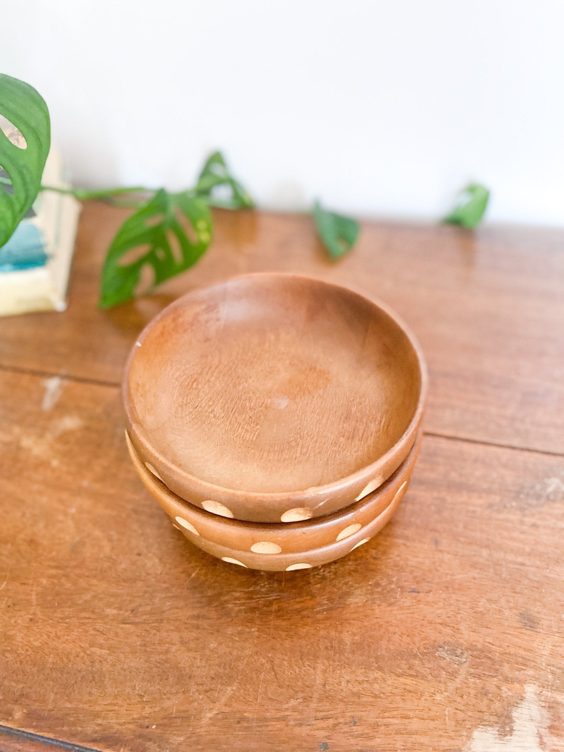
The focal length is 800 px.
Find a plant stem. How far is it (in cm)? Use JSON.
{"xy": [98, 192], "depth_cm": 56.7}
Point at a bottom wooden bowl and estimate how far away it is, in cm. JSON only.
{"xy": [277, 531], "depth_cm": 37.6}
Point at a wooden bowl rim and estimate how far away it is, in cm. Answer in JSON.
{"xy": [295, 492], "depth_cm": 36.4}
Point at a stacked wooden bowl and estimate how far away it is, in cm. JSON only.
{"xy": [274, 418], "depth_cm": 42.5}
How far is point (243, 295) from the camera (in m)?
0.477
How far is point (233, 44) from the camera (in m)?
0.582
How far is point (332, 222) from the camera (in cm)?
64.1
